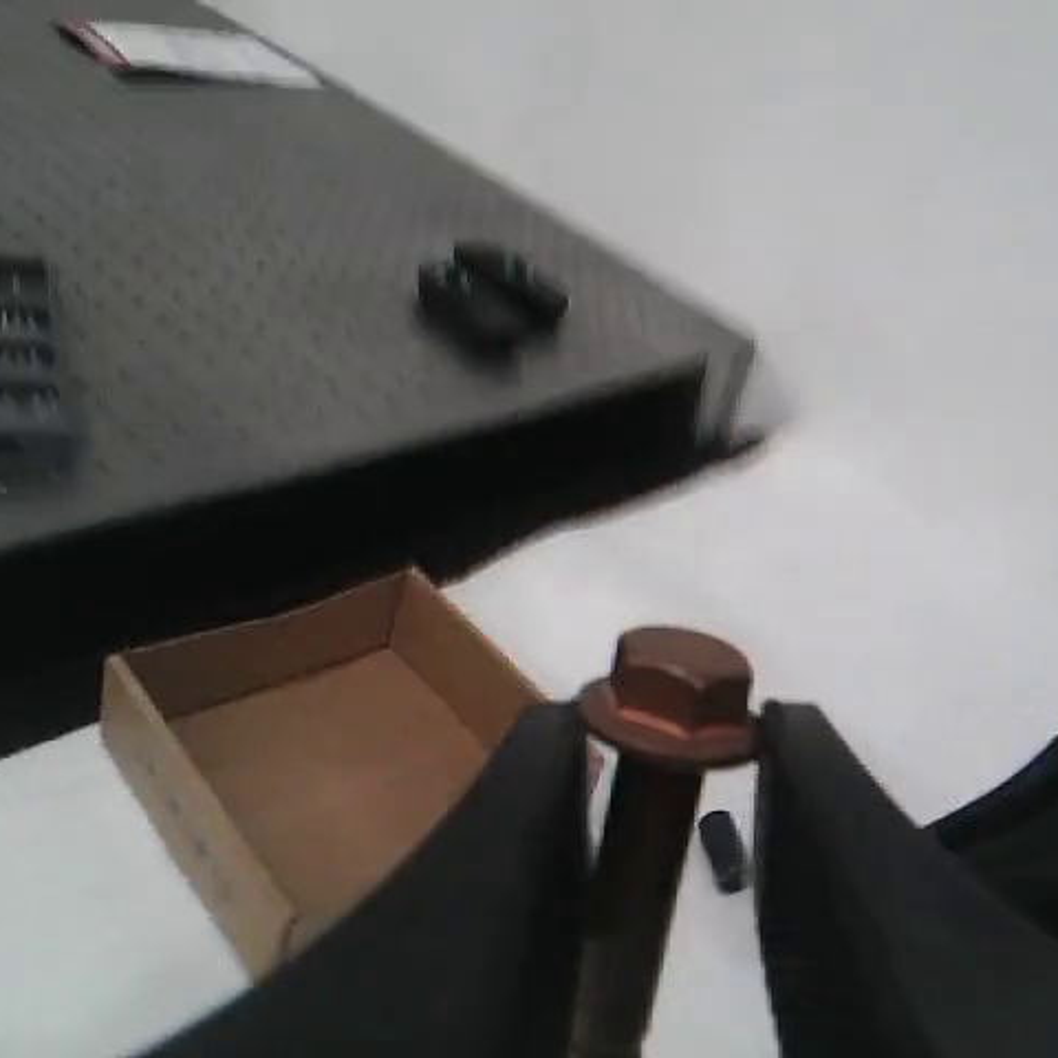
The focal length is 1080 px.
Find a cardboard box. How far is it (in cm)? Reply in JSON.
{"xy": [294, 748], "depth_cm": 46.3}
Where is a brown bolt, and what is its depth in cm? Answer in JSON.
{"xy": [671, 699], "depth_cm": 10.8}
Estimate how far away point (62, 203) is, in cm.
68.3
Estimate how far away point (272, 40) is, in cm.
105.8
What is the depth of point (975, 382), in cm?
77.1
